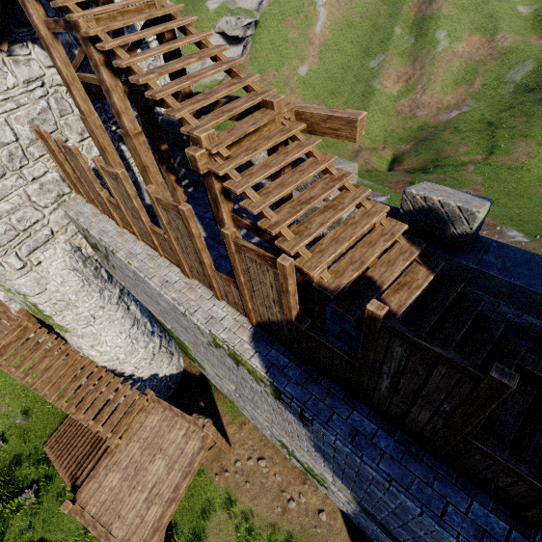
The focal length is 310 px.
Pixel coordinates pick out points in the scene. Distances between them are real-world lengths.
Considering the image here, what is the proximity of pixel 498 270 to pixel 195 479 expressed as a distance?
13.2 metres

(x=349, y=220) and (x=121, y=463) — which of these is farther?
(x=121, y=463)

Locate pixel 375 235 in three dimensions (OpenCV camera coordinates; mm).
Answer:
(1563, -539, 4661)

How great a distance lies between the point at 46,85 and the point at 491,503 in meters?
12.3

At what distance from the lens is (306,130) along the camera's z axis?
5.29 metres

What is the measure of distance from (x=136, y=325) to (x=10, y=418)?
968 cm

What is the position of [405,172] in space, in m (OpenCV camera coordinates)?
(16.51, -12.25, 37.98)

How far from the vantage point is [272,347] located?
5.21 m

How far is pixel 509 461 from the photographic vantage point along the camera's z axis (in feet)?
9.95

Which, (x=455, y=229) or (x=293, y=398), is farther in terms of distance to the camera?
(x=455, y=229)

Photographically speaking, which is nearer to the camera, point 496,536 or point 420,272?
point 496,536

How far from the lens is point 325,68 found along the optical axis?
49501 millimetres

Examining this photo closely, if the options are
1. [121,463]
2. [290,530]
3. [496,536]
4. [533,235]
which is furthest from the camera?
[533,235]

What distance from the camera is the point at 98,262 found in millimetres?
10897

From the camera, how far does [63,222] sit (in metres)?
9.41

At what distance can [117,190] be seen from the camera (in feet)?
20.7

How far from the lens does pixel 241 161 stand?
4436mm

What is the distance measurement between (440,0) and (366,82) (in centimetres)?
1607

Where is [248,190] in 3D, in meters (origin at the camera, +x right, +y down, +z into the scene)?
(-0.33, -1.17, 4.38)

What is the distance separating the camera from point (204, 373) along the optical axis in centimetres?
1504

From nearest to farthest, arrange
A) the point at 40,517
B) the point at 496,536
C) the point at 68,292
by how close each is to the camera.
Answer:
the point at 496,536
the point at 68,292
the point at 40,517

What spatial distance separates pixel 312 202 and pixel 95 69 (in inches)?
175

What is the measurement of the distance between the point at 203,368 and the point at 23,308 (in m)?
7.52
